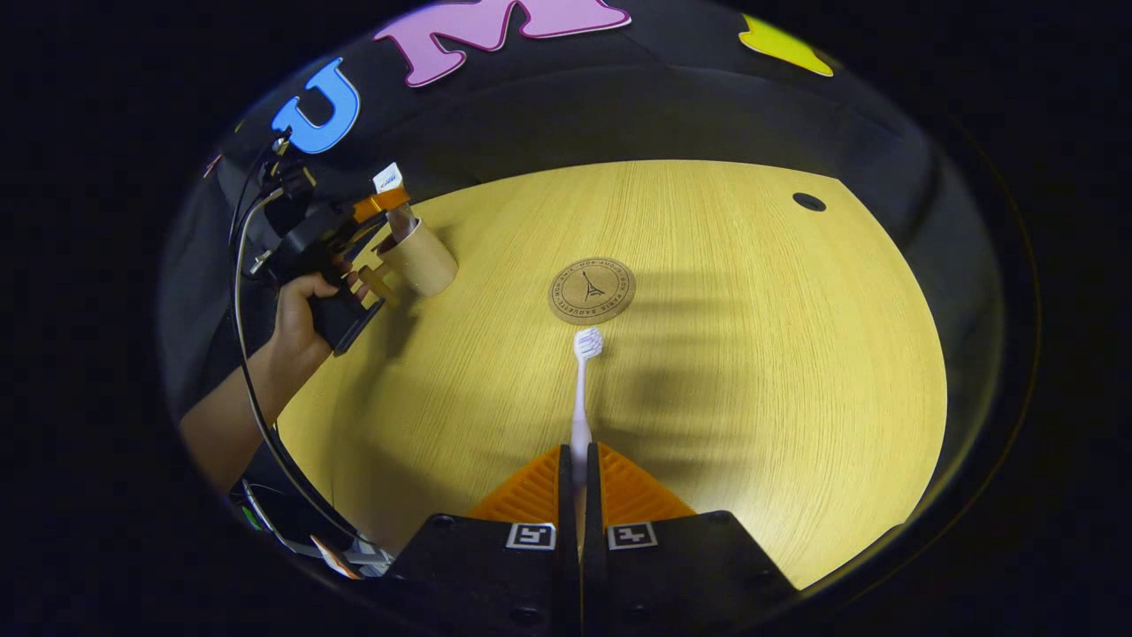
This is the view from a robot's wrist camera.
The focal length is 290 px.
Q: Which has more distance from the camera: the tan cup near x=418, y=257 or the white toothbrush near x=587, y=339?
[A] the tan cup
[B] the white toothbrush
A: [A]
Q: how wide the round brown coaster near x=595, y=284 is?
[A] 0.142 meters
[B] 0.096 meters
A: [B]
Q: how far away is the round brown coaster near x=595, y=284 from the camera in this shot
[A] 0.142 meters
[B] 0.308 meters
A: [B]
